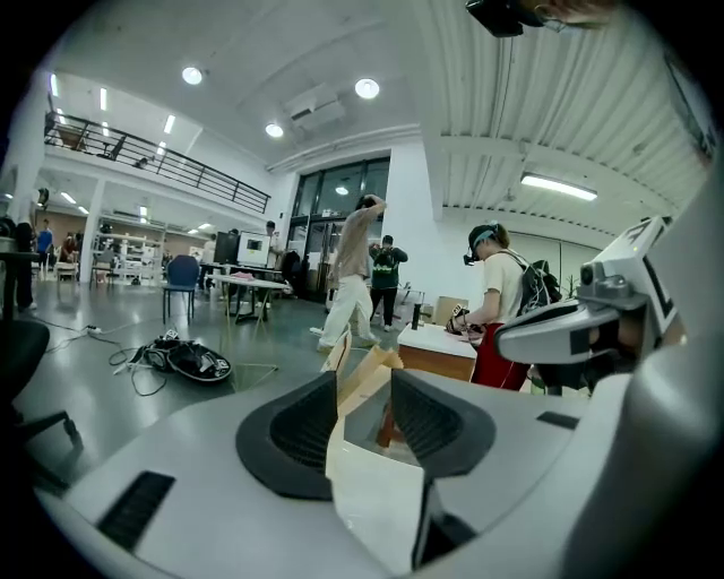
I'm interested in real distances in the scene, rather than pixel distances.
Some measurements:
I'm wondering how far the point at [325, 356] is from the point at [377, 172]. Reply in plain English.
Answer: Straight-line distance, the point at [377, 172] to the point at [325, 356]: 15.4 ft.
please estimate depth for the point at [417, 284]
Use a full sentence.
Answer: Along the camera's viewing axis, the point at [417, 284] is 11.2 ft out.
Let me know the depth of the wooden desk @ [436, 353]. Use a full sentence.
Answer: The wooden desk @ [436, 353] lies at roughly 2.6 ft from the camera.
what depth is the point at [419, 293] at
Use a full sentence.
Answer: Along the camera's viewing axis, the point at [419, 293] is 10.0 ft out.
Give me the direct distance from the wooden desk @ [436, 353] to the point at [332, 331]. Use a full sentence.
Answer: A string stretched from the wooden desk @ [436, 353] to the point at [332, 331] would measure 3.5 ft.
